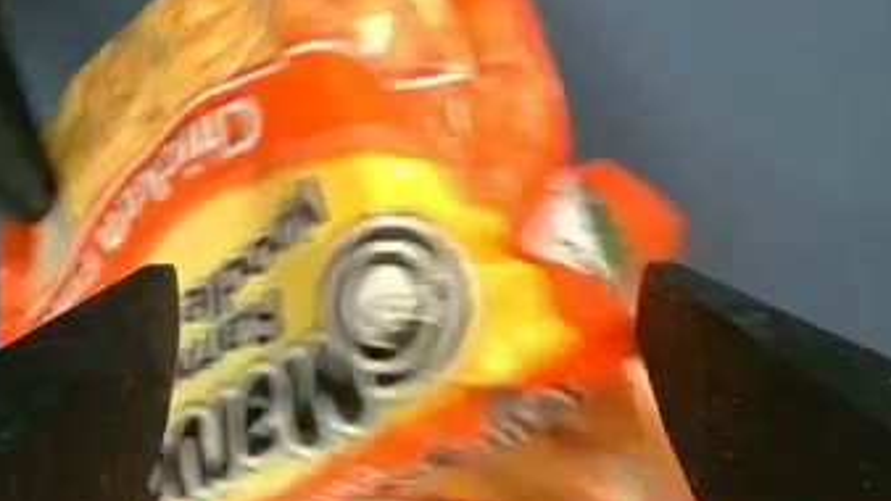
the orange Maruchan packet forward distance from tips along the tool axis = 1 cm.
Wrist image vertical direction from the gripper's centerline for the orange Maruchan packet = Down.
